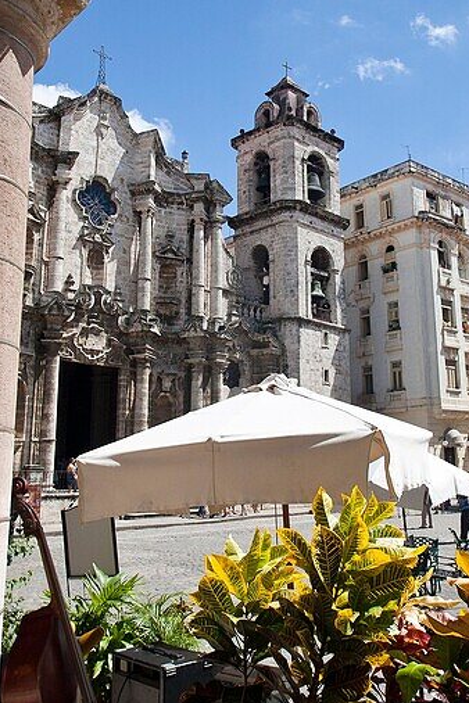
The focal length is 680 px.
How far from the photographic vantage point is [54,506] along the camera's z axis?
1969 cm

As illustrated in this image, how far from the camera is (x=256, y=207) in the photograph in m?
32.5

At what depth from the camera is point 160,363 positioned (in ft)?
88.9

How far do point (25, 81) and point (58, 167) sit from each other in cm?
2377

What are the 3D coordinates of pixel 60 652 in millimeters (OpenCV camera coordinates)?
(-856, 1482, 3577)

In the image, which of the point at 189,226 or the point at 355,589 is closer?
the point at 355,589

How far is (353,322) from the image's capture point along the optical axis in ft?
120

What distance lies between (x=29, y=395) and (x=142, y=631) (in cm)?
1958

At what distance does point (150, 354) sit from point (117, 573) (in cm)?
2040

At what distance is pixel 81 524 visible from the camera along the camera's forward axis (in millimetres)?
5832

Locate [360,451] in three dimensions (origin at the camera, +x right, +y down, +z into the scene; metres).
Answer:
(0.83, 0.64, 4.45)

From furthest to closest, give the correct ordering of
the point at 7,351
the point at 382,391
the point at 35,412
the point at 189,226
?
the point at 382,391, the point at 189,226, the point at 35,412, the point at 7,351

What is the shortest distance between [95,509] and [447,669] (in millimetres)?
3515

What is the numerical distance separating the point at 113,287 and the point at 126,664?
23.6 metres

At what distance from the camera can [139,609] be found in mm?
4994

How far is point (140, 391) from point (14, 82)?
2311 centimetres

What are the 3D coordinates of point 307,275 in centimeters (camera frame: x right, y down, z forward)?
(336, -355, 3057)

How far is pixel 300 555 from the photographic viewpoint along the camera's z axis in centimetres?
202

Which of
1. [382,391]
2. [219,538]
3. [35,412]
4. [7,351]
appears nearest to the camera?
[7,351]

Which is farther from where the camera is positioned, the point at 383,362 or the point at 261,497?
the point at 383,362

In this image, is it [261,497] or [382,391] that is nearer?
[261,497]

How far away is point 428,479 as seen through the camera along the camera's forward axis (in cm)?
540

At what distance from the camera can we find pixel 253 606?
2.01 meters
